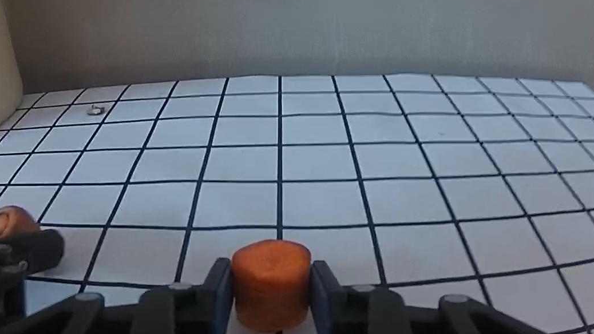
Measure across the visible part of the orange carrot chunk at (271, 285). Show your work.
Actual size ≈ 3.1 cm
Edge pixels: (271, 239), (271, 331)
Size in pixels = 331 - 239 = 92 px
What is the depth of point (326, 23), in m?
0.378
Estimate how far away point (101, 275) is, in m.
0.194
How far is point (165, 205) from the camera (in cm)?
23.8
